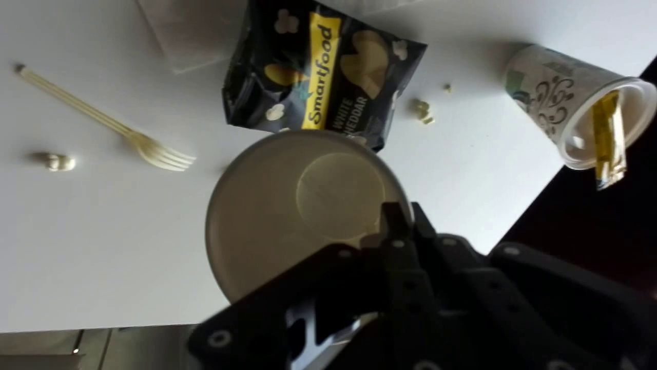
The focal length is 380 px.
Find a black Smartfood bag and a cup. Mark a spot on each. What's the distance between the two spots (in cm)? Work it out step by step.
Black Smartfood bag: at (320, 72), depth ≈ 33.0 cm
Cup: at (555, 85), depth ≈ 35.8 cm
Offset in the image plane ≈ 22.3 cm
Depth offset = 35.8 - 33.0 = 2.8 cm
Distance = sqrt(offset in the image plane^2 + depth offset^2) = sqrt(22.3^2 + 2.8^2) = 22.5 cm
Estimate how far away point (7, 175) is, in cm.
35.4
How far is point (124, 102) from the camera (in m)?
0.336
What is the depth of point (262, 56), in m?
0.300
